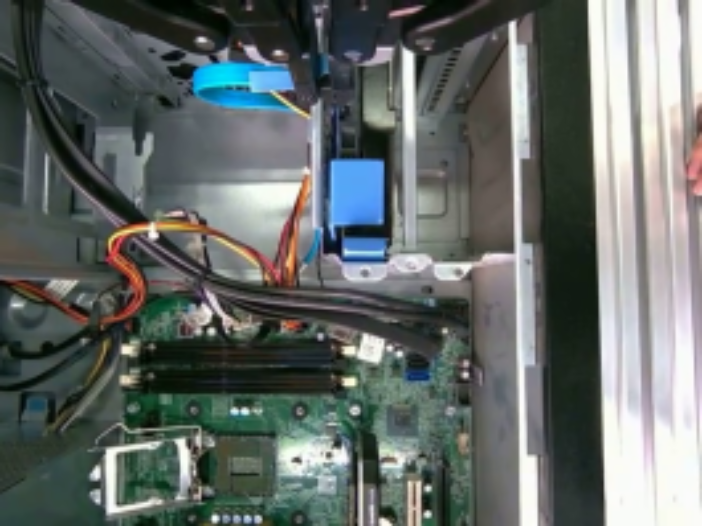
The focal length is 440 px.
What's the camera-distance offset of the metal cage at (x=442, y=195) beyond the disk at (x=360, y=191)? Around 0.156 m.
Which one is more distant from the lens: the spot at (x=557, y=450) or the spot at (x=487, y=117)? The spot at (x=487, y=117).
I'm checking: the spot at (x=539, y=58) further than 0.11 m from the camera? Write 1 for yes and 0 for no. 1
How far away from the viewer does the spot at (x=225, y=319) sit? Around 0.285 m.
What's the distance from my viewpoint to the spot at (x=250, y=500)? Around 0.302 m.
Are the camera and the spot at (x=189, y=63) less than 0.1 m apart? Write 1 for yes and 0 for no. 0
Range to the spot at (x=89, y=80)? Around 0.270 m.
